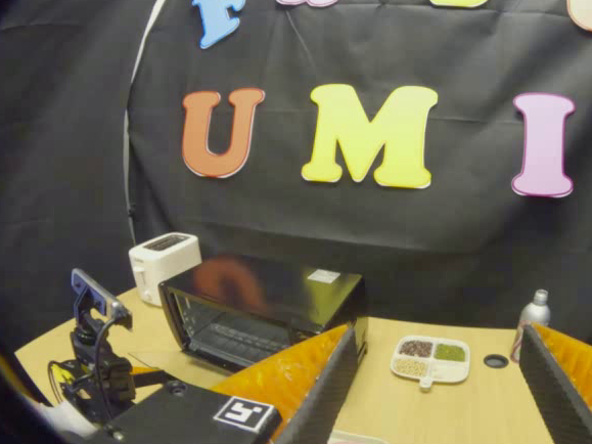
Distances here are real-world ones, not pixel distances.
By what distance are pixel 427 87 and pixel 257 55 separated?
0.552m

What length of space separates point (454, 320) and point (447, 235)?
276mm

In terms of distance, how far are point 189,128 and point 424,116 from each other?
0.781 meters

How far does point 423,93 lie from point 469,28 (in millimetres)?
266

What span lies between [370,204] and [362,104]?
0.999ft

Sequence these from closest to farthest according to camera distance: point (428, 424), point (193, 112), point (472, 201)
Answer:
point (428, 424) → point (472, 201) → point (193, 112)

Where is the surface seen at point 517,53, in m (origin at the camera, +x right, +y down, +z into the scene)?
(0.523, -0.507, 0.586)

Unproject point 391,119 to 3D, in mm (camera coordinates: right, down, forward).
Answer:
(232, -302, 775)

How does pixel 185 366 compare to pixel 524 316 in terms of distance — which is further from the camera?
pixel 185 366

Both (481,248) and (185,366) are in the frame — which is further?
(481,248)

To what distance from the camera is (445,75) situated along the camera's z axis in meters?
0.698

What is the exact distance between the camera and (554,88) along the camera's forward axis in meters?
0.549

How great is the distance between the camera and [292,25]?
0.847 m

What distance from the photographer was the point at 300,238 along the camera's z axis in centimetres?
92.5

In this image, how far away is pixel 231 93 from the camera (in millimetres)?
962

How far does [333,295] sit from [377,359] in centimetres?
22.3

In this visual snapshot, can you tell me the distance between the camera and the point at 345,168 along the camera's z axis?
2.779ft

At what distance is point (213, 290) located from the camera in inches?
23.09

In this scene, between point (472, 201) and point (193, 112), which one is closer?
point (472, 201)

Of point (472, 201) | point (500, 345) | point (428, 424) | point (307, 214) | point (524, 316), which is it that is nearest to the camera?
point (428, 424)

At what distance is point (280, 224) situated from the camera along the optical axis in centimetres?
94.4

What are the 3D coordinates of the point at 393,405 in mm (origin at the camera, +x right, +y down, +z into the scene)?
(131, 371, 475)

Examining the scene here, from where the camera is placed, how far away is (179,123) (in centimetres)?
108.2
